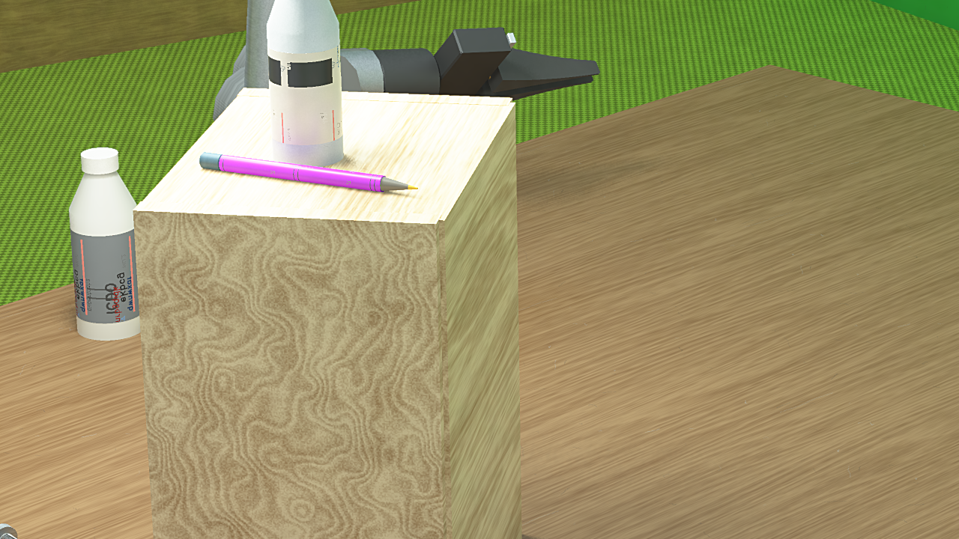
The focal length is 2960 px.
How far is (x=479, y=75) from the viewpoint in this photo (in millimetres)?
2622

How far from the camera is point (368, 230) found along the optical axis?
1742 millimetres

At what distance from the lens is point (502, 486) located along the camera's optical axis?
6.493ft

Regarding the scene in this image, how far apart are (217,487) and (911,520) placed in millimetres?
537

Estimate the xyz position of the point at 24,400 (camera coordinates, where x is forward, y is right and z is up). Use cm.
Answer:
(232.2, -35.7, -10.2)

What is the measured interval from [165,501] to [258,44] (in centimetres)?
73.8

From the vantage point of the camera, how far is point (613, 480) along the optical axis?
2.157 metres

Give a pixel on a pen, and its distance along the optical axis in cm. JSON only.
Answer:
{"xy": [300, 173], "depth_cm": 180.6}

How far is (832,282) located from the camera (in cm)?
253.5

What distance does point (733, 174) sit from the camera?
281.3cm

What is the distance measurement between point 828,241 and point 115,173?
647 mm

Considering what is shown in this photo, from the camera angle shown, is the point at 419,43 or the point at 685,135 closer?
the point at 685,135

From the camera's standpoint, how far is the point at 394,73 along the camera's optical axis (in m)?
2.576

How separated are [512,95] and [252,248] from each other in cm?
93.5

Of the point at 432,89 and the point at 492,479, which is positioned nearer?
the point at 492,479

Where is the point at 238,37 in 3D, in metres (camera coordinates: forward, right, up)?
(6.177, -0.502, 0.483)

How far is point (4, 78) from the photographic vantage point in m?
5.928
